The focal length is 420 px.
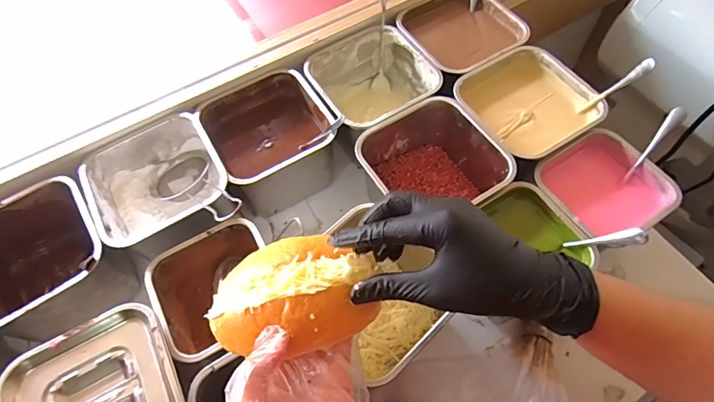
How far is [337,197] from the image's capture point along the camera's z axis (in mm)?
566

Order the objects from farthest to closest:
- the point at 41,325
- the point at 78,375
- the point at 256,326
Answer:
the point at 41,325
the point at 78,375
the point at 256,326

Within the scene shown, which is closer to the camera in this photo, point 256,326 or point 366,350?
point 256,326

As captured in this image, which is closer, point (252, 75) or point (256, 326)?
point (256, 326)

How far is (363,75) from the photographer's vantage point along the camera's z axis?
60.2 cm

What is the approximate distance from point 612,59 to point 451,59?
1.122 ft

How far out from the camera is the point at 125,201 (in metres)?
0.494

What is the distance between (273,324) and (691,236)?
115.2 cm

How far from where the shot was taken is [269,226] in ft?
1.766

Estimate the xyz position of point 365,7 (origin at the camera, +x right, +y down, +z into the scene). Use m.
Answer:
(0.011, -0.253, 0.553)

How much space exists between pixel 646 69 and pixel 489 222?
303 mm

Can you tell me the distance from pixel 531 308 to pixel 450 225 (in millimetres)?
71

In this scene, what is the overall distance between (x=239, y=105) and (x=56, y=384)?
1.121 ft

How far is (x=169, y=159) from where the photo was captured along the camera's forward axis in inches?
20.83

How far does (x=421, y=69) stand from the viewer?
1.753ft

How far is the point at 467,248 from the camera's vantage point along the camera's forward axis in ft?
0.875

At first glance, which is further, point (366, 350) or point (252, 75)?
point (252, 75)

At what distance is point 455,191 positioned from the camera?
51.8cm

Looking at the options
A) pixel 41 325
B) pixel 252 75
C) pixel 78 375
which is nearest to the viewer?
pixel 78 375

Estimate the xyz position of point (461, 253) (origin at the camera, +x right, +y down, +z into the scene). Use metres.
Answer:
(0.066, 0.033, 0.267)

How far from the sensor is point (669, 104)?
26.52 inches

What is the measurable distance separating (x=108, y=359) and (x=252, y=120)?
0.984ft

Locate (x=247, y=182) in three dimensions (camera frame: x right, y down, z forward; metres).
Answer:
(-0.117, -0.020, 0.451)
